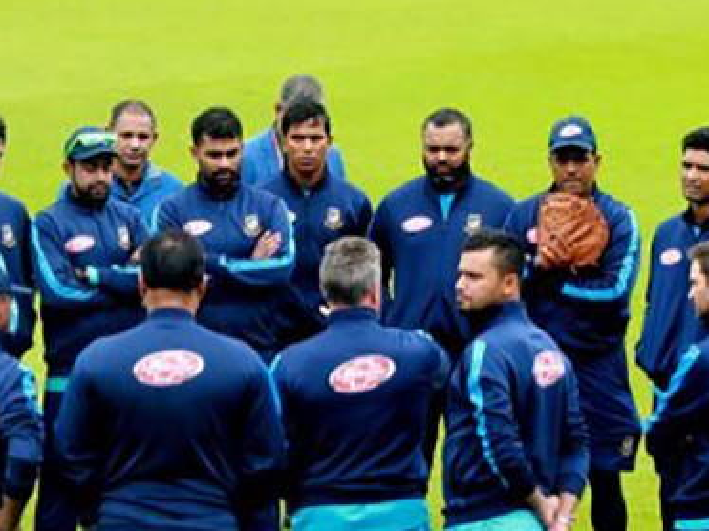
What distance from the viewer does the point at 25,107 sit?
27.9 metres

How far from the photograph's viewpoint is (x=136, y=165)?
16.0 m

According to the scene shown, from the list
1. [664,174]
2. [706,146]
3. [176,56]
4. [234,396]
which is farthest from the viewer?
[176,56]

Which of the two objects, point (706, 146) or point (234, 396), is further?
point (706, 146)

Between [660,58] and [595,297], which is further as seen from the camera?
[660,58]

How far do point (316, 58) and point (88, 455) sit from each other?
19028mm

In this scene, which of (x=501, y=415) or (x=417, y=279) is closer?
(x=501, y=415)

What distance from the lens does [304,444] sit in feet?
39.8

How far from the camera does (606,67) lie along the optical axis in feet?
99.5

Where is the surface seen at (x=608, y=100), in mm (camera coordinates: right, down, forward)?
(2326, -1513, 28706)

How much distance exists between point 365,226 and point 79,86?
13501mm

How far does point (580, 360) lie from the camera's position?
15370 mm

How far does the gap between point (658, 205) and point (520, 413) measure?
40.3 feet

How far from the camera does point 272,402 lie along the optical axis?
461 inches

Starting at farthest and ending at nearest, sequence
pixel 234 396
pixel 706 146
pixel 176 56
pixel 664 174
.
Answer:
pixel 176 56 > pixel 664 174 > pixel 706 146 > pixel 234 396

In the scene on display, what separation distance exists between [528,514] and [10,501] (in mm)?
2068

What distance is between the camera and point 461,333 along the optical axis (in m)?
15.3

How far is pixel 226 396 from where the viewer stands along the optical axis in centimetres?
1157

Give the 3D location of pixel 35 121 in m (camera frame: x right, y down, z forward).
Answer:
(-2.80, -1.27, 27.38)

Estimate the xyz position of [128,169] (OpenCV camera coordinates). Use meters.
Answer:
(-1.15, -0.49, 15.99)

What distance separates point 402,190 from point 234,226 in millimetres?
1113

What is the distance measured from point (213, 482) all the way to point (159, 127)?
1583 cm

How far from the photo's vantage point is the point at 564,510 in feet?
40.1
